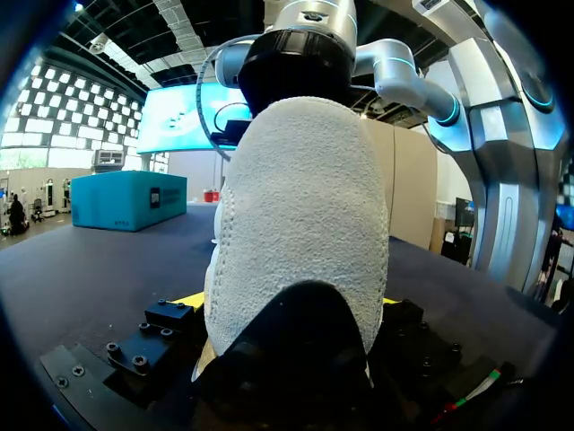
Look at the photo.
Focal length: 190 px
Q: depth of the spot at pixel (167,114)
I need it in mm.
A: 1231 mm
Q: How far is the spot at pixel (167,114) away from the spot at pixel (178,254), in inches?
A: 64.3 in
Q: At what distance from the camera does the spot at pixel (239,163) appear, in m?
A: 0.057 m
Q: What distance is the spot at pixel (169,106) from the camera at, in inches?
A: 48.0 in
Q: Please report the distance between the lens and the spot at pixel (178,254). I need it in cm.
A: 24.6 cm
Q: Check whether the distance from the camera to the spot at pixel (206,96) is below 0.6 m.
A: No
